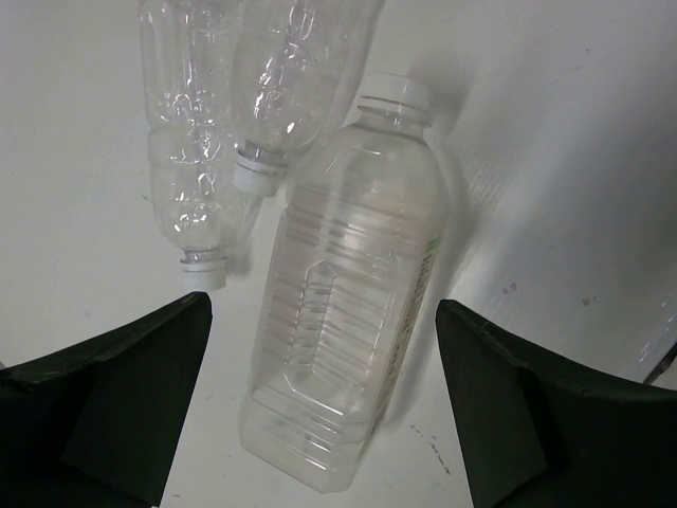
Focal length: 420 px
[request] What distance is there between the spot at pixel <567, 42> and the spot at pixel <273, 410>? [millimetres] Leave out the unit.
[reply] 253
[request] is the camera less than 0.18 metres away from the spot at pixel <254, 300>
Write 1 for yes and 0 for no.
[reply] 0
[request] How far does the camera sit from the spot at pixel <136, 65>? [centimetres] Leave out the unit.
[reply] 34.1
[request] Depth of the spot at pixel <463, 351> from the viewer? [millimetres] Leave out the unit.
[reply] 117
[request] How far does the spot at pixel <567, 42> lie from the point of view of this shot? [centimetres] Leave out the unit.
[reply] 21.5
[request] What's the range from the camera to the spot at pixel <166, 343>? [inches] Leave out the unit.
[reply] 4.4
